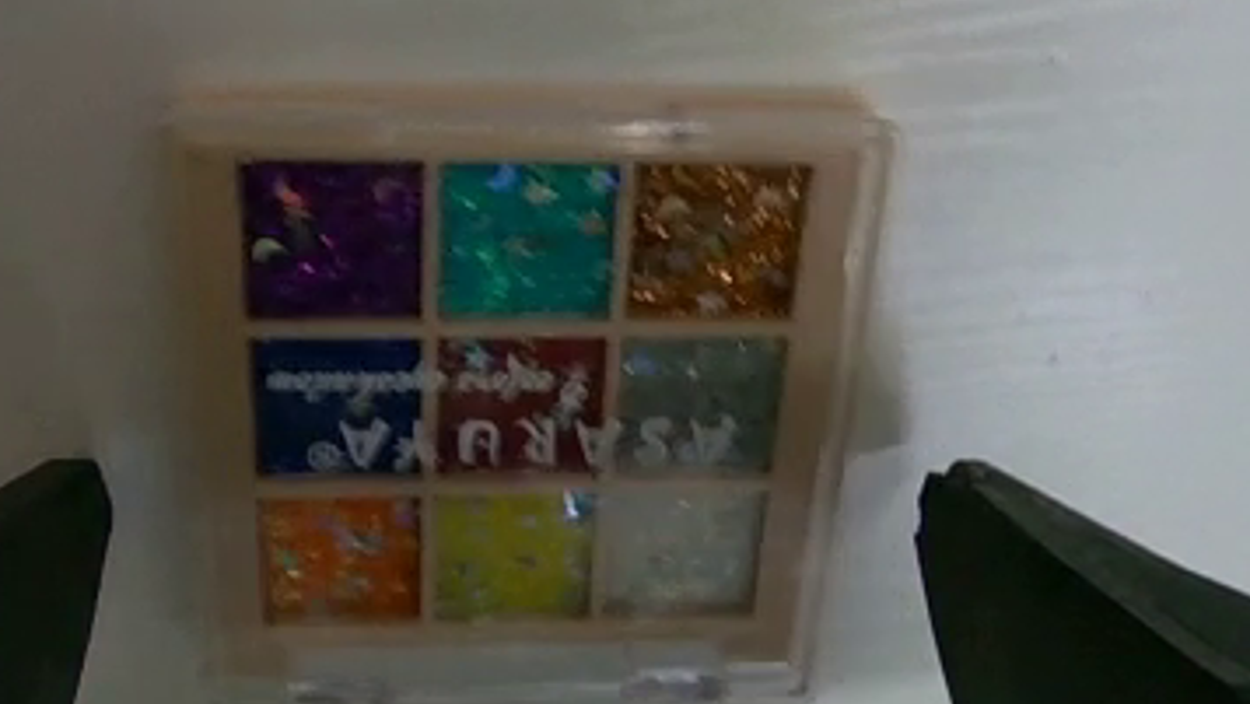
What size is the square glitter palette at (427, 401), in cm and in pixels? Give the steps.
True span ~ 7.1 cm
Opposite edges: (190, 401), (849, 401)
Apparent span = 849 - 190 = 659 px
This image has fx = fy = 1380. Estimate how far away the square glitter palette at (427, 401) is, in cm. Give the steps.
Depth = focal length * true span / apparent span = 1380 * 7.1 / 659 = 14.9 cm
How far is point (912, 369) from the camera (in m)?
0.153
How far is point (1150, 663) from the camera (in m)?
0.094
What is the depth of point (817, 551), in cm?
16.1
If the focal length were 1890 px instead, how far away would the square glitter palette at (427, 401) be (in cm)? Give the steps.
Depth = focal length * true span / apparent span = 1890 * 7.1 / 659 = 20.4 cm
